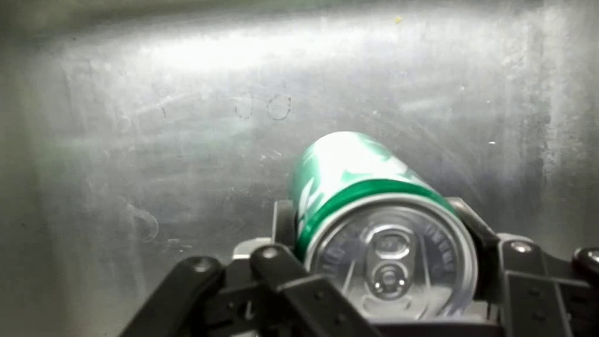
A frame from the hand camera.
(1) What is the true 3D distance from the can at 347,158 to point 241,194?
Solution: 13.3 centimetres
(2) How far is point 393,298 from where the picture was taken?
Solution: 14.2 centimetres
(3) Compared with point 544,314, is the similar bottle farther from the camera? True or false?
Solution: no similar bottle in this image
